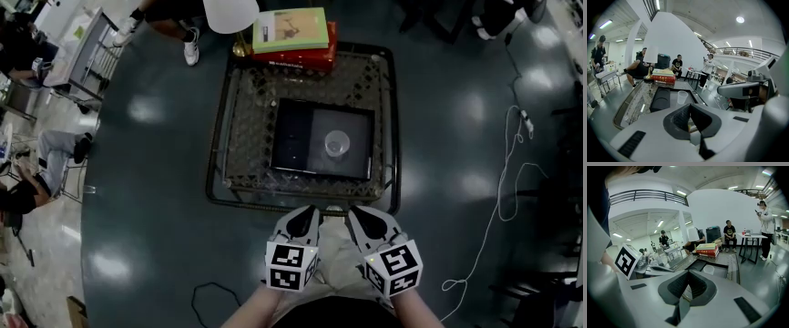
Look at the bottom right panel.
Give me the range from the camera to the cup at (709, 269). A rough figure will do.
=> 29 cm.
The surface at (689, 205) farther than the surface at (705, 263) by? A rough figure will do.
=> 217 cm.
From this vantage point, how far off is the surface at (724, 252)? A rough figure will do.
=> 53 cm.
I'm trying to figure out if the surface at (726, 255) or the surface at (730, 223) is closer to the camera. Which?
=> The surface at (726, 255).
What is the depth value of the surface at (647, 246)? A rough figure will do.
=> 429 cm.
